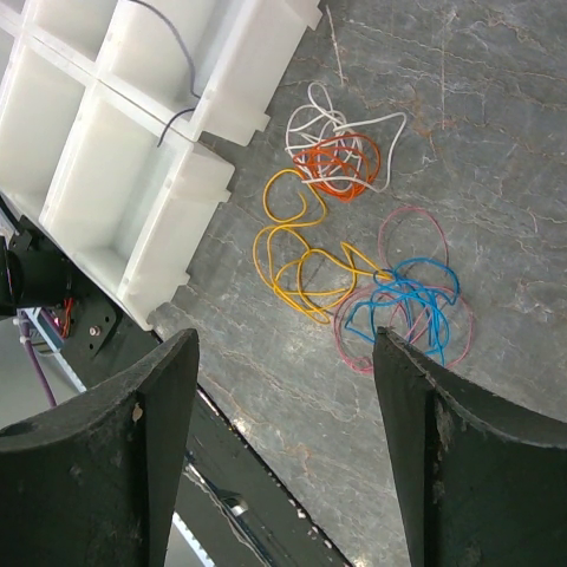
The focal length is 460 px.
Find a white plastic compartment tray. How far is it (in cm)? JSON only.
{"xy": [131, 203], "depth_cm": 47.1}
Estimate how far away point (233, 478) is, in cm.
42.5
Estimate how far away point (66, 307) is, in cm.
51.2
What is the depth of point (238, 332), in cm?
41.9
